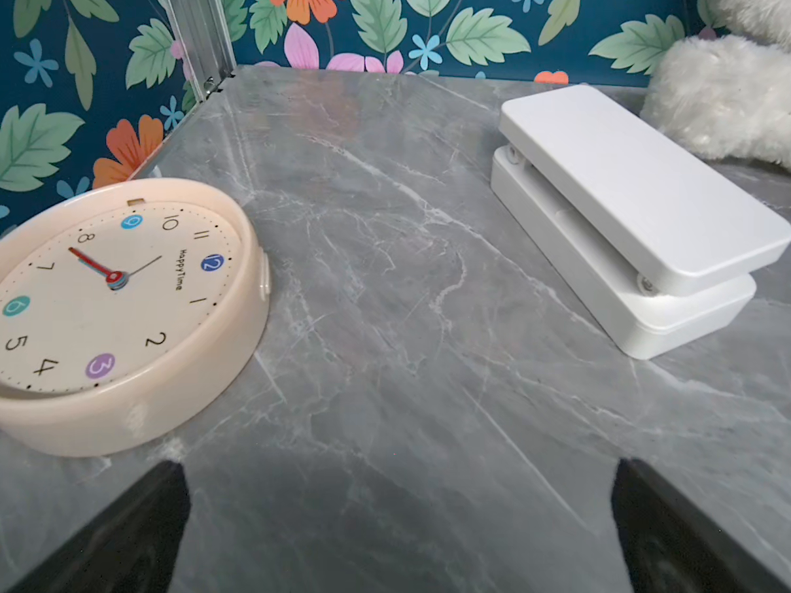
fingertips → the clock seen at (104, 317):
16.5 cm
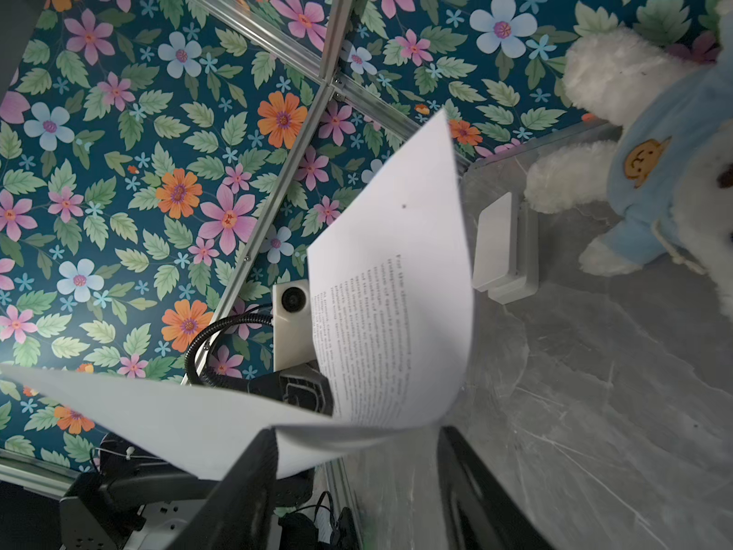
fingertips → the teddy bear seen at (684, 176):
27.7 cm
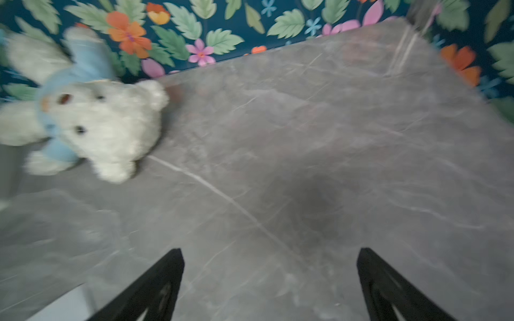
fingertips → the teddy bear seen at (97, 116):
28.1 cm
